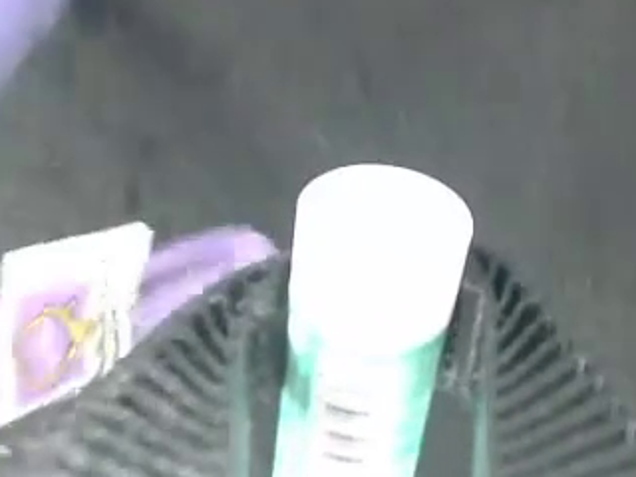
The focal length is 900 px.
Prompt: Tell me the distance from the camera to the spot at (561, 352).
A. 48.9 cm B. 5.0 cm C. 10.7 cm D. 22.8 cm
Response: C.

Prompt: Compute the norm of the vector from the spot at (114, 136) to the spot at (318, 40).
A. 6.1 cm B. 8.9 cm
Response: A.

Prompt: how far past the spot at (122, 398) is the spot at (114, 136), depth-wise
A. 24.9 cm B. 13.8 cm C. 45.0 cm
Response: B.

